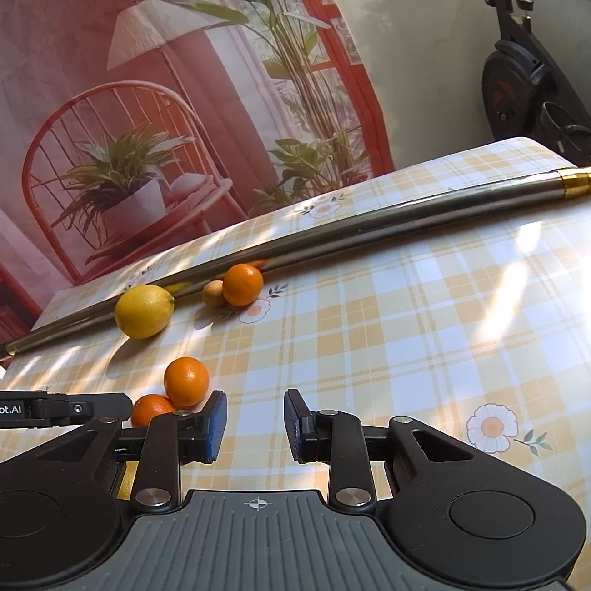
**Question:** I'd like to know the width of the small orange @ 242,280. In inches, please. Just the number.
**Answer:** 1.4

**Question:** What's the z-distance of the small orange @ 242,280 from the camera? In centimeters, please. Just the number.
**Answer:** 29.4

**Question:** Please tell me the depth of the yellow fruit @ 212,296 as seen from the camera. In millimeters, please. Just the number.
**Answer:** 313

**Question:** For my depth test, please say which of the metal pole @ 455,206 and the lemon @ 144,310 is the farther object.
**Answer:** lemon

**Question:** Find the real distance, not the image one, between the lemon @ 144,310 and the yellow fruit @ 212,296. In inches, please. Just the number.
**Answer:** 2.7

